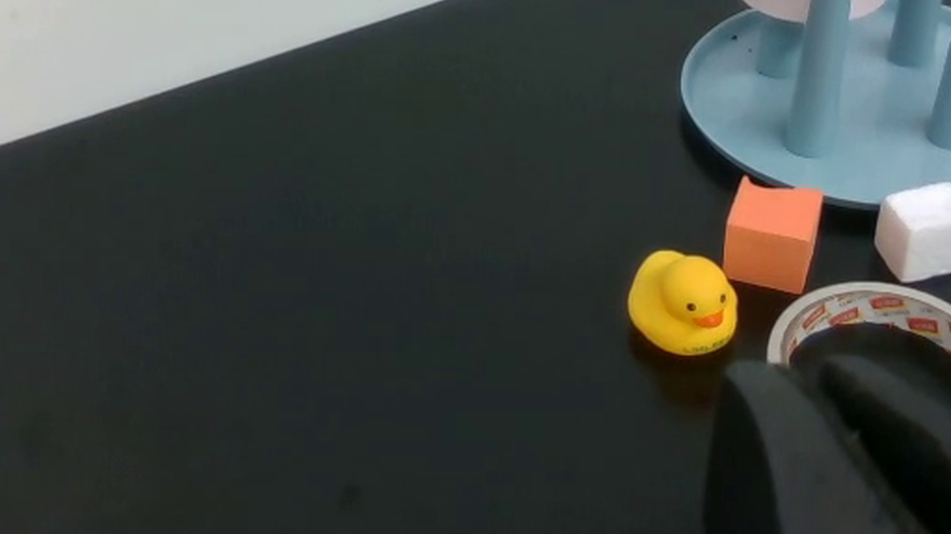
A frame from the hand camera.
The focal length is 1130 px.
If a crop mistakenly cut the yellow duck near x=683, y=306 out of the photo, which half was kept, right or left? Answer in JSON.
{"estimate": "left"}
The yellow duck near x=683, y=306 lands on which side, right or left, if the image is flipped top-to-bottom? Answer in JSON.
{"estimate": "right"}
